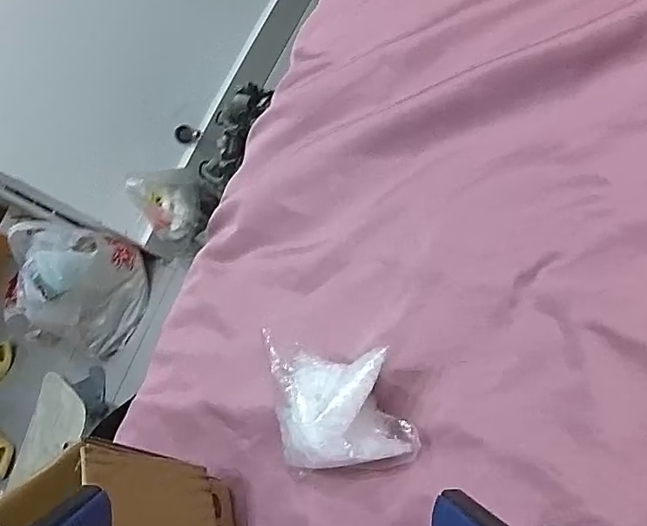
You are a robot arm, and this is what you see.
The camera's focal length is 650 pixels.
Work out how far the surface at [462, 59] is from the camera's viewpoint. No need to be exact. Approx. 34 cm
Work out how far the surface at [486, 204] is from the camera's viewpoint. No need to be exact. Approx. 30 cm
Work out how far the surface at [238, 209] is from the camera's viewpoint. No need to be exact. Approx. 42 cm
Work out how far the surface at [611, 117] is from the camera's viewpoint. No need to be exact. Approx. 26 cm
